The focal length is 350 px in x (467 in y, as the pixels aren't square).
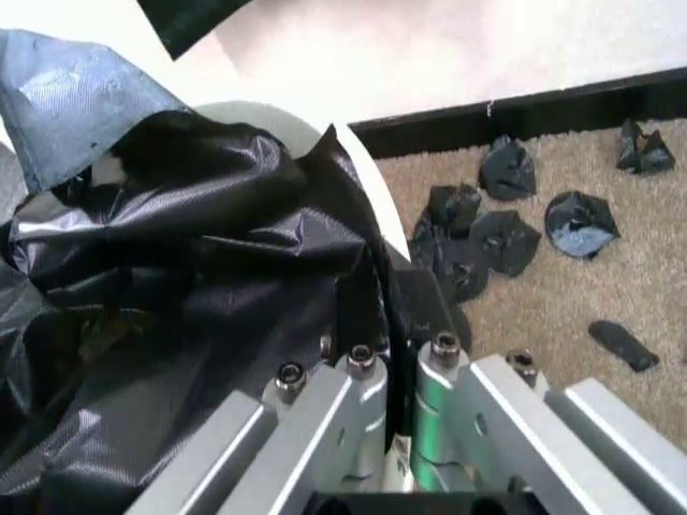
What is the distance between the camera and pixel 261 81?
44.5cm

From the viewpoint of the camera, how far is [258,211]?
0.145 meters

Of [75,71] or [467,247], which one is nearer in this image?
[75,71]

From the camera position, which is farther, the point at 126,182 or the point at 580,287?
the point at 580,287

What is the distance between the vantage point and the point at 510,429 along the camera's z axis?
0.226 feet

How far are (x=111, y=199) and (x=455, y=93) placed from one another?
1.261 ft

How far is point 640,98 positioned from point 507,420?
471 millimetres

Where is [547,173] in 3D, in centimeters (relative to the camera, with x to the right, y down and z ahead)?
(25.5, -8.0, 42.0)

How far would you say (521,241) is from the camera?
1.308 ft

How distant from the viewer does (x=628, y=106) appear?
1.296 ft

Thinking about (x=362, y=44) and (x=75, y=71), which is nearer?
(x=75, y=71)

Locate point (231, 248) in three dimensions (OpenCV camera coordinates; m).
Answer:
(-0.046, -0.004, 0.150)

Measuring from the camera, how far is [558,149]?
16.74 inches

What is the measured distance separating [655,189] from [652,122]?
0.230 feet

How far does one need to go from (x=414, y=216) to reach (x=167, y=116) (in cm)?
35.5

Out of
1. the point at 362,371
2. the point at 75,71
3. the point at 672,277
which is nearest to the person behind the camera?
the point at 362,371

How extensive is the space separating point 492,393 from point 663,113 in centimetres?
49.0

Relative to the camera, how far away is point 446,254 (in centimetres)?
41.7

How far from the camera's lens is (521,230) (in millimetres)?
403

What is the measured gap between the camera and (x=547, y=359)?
346mm

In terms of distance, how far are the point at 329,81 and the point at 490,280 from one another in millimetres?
264

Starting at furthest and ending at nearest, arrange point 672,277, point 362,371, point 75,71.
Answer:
point 672,277
point 75,71
point 362,371

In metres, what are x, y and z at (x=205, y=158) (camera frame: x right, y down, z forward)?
(-0.057, -0.033, 0.149)
